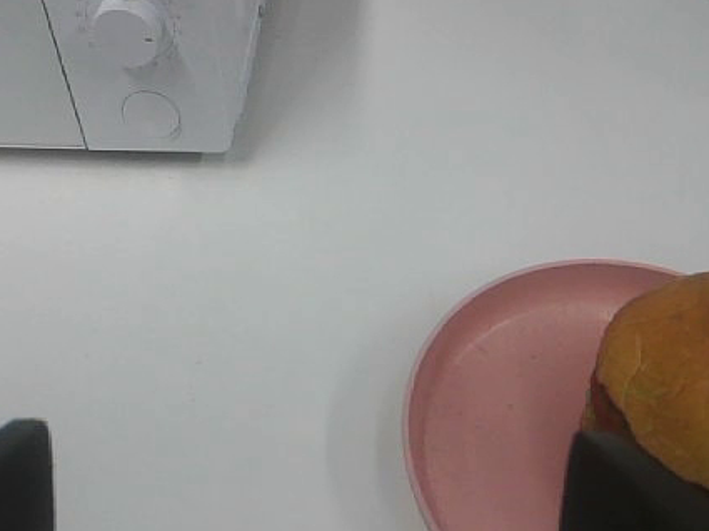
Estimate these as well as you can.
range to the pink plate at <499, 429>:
39 cm
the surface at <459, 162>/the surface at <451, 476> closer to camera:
the surface at <451, 476>
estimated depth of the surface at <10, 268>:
47 cm
